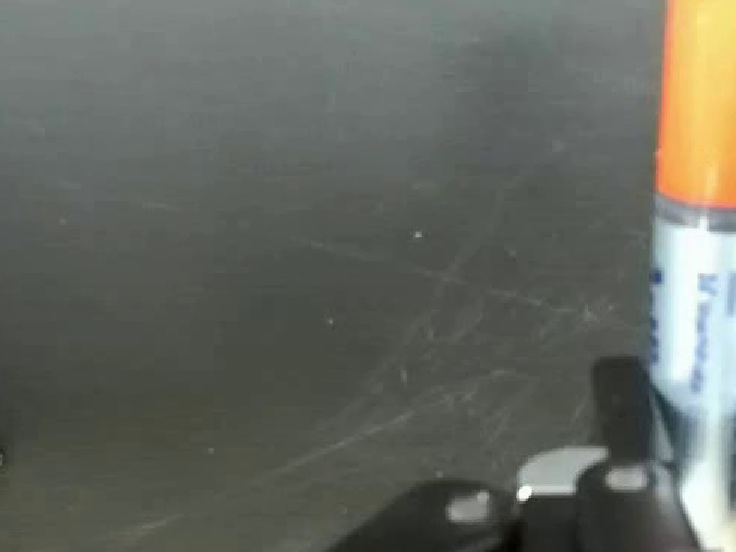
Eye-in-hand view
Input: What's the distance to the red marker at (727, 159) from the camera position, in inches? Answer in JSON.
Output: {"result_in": 5.4}
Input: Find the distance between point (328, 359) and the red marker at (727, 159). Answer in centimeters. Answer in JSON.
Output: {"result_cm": 12.8}
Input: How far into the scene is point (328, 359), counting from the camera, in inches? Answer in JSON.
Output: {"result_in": 9.8}
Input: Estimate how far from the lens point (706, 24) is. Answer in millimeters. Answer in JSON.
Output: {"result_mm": 135}
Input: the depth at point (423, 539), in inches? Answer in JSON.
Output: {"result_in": 4.5}
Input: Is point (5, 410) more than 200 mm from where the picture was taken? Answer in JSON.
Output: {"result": true}
